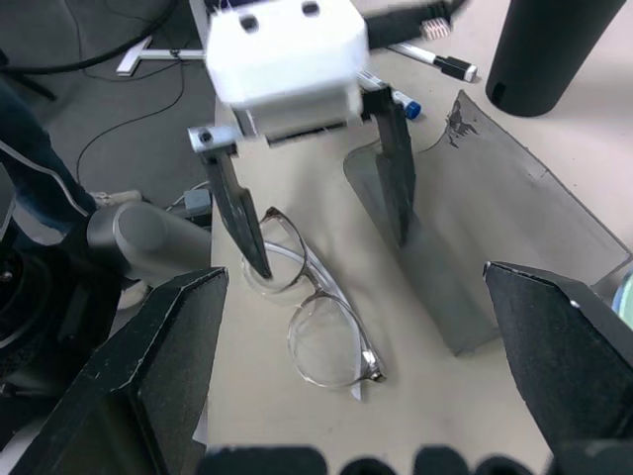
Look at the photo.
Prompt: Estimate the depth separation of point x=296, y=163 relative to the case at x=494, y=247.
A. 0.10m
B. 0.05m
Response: B. 0.05m

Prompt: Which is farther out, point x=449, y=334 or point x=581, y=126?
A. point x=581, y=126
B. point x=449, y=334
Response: A. point x=581, y=126

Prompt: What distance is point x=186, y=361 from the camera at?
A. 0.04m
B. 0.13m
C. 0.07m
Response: C. 0.07m

